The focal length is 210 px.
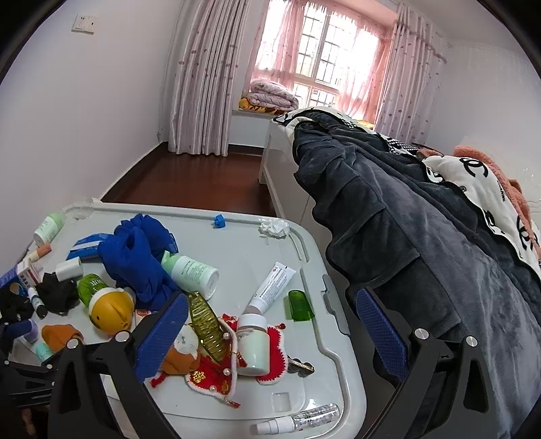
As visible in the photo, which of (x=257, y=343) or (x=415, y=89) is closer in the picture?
(x=257, y=343)

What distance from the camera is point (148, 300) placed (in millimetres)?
213

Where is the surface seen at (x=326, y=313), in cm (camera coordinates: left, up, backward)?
(-8.0, -11.7, -28.5)

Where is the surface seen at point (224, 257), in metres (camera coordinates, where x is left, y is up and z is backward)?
(0.082, -0.039, -0.348)

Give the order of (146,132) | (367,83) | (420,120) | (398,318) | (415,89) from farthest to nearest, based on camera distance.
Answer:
(367,83)
(420,120)
(415,89)
(146,132)
(398,318)

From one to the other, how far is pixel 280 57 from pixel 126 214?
8.161ft

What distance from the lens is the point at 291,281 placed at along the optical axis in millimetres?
337

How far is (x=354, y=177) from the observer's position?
0.381 meters

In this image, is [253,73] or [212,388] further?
[253,73]

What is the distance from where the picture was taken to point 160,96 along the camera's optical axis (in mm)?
1298

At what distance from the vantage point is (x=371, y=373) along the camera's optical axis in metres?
0.236

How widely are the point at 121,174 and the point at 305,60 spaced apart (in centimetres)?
238.0

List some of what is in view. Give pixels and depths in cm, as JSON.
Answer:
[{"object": "crumpled white tissue", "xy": [274, 228], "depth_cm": 40.6}, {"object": "white bottle", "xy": [254, 344], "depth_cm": 19.5}, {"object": "grey plastic bin lid", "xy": [243, 243], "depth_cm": 38.6}]

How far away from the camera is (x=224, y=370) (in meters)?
0.169

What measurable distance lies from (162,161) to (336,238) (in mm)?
1687

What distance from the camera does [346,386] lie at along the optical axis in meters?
0.196

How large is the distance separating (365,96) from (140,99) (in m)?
2.635

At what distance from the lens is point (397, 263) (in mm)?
255
